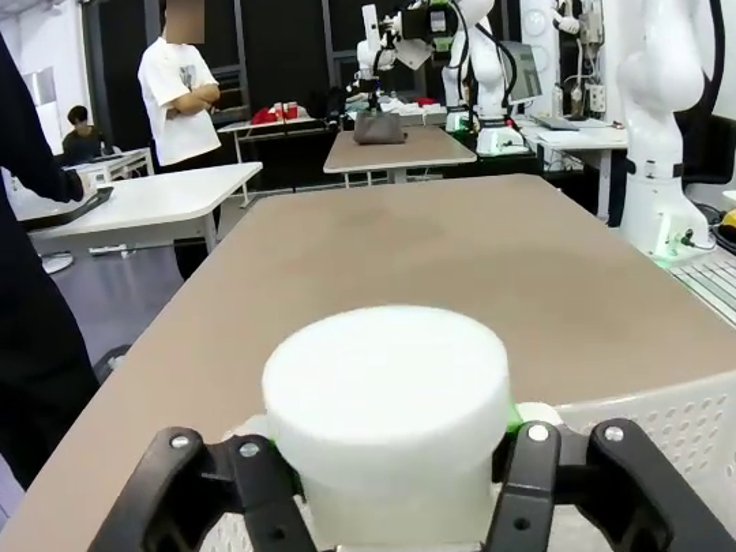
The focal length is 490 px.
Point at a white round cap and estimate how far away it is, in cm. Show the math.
Pixel: (386, 398)
Opposite edges: (270, 422), (508, 373)
Span in pixels = √((508 - 270)² + (422 - 373)²) = 243 px
Actual span ≈ 5.0 cm
Depth = focal length × actual span / span in pixels = 490 × 5.0 / 243 = 10.1 cm
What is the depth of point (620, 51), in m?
4.28
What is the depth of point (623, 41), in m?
4.18
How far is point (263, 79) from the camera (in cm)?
478.3
